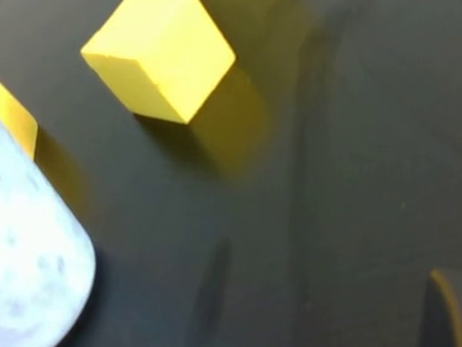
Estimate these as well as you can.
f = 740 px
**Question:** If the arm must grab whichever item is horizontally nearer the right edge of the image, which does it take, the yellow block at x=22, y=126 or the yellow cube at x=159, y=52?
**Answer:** the yellow cube

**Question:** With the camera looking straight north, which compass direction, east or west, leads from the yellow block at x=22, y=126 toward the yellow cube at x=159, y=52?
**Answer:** east

